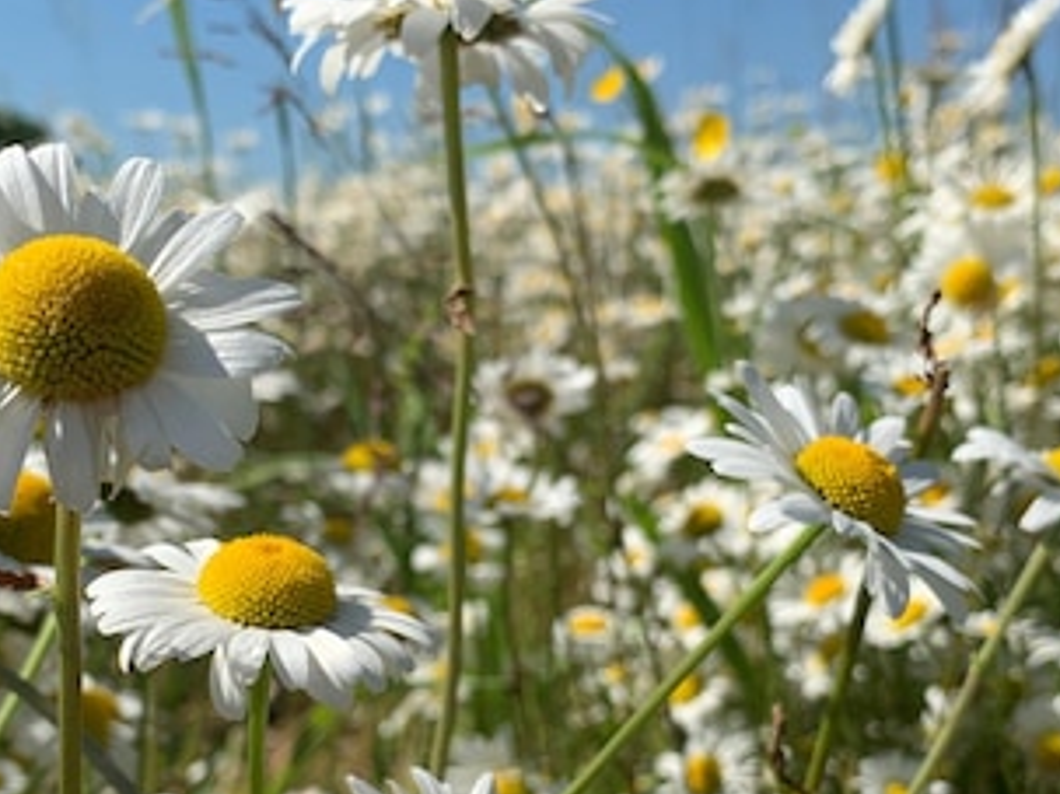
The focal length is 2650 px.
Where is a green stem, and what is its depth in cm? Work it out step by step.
Pixel: (460, 390)
Opposite edges: (446, 767), (453, 33)
Span in pixels = √((453 - 446)² + (767 - 33)²) = 734 px
Real span ≈ 8.6 cm
Distance = focal length × real span / span in pixels = 2650 × 8.6 / 734 = 31.0 cm
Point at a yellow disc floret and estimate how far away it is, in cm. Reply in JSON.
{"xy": [71, 320], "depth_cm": 24.2}
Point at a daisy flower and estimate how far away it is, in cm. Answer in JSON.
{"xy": [61, 327], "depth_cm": 24.1}
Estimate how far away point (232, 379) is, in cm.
24.8
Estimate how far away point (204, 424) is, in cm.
24.4
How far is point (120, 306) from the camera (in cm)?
24.4
